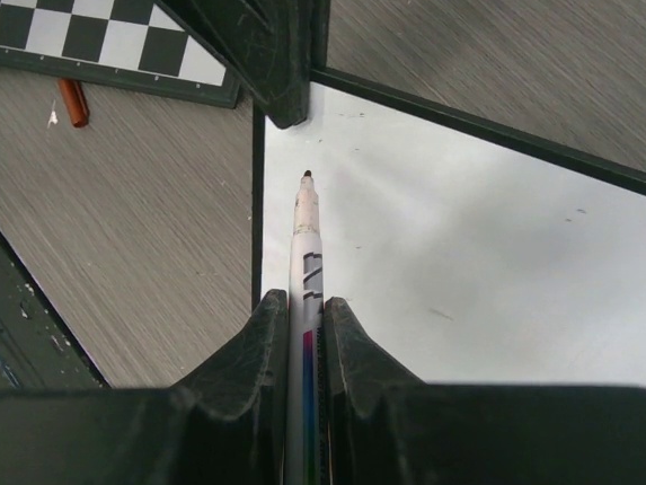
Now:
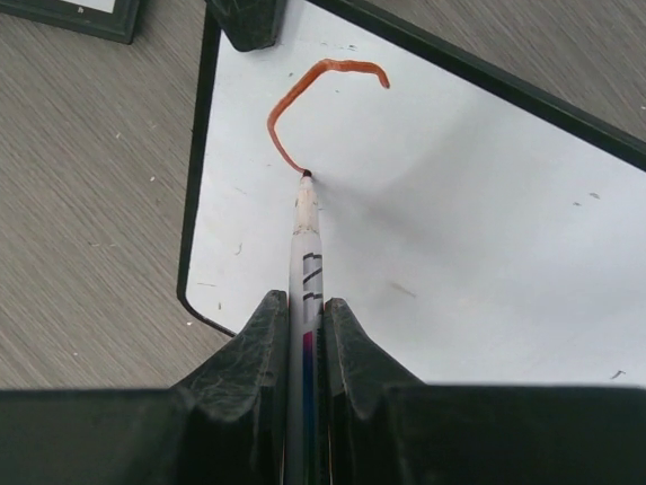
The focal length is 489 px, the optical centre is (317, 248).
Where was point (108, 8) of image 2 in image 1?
[218, 82]
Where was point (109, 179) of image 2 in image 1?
[215, 219]
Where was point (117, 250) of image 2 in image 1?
[219, 278]
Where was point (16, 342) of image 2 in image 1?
[136, 356]
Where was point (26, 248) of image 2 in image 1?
[148, 277]
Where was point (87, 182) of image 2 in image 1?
[197, 221]
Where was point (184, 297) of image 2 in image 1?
hidden
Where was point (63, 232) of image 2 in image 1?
[177, 263]
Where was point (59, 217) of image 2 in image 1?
[175, 250]
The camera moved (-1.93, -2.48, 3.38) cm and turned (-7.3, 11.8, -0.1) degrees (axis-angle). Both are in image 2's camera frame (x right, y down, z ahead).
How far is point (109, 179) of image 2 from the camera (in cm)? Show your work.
In image 1: (215, 219)
Lens distortion: small
Corrected for the turn = (215, 219) rotated by (7.3, -11.8, 0.1) degrees = (101, 151)
Parallax in y = 151 - 179 = -28 px
Pixels from centre = 151 - 248 = -97 px
Depth = (focal length × move down - pixels from centre × move ahead) / parallax = (489 × (-2.48) - (-97) × 3.38) / (-28) = (-1212.72 - (-327.86)) / (-28) = -884.86 / (-28) = 31.6 cm
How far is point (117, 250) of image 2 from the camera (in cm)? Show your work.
In image 1: (219, 278)
Lens distortion: small
Corrected for the turn = (219, 278) rotated by (7.3, -11.8, 0.1) degrees = (108, 215)
Parallax in y = 215 - 250 = -35 px
Pixels from centre = 215 - 248 = -33 px
Depth = (focal length × move down - pixels from centre × move ahead) / parallax = (489 × (-2.48) - (-33) × 3.38) / (-35) = (-1212.72 - (-111.54)) / (-35) = -1101.18 / (-35) = 31.5 cm
